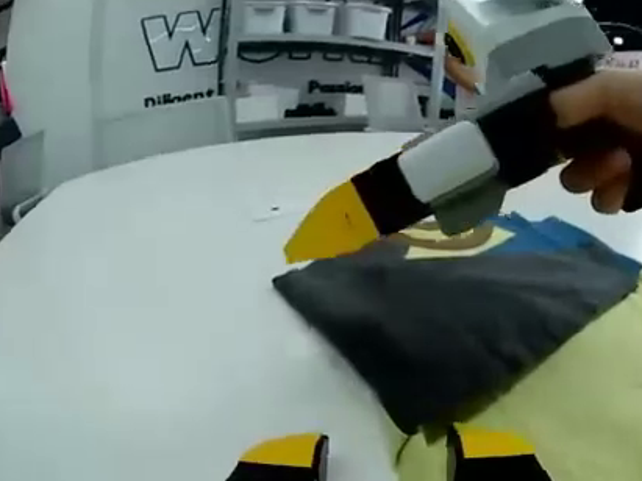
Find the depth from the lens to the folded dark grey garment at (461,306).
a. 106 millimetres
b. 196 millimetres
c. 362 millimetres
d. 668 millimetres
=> b
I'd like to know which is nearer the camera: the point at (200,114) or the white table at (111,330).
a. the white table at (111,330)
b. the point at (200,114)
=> a
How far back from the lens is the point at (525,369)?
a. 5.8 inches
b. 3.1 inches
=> a
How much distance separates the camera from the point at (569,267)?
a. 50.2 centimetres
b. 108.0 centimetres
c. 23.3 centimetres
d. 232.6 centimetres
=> c
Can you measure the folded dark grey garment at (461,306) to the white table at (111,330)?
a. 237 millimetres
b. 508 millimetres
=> a
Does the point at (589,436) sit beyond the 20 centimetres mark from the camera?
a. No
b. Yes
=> a
